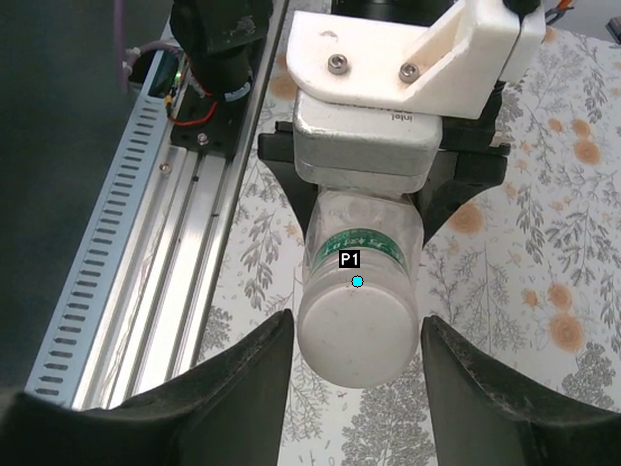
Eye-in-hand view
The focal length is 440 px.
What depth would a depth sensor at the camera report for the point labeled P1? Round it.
14 centimetres
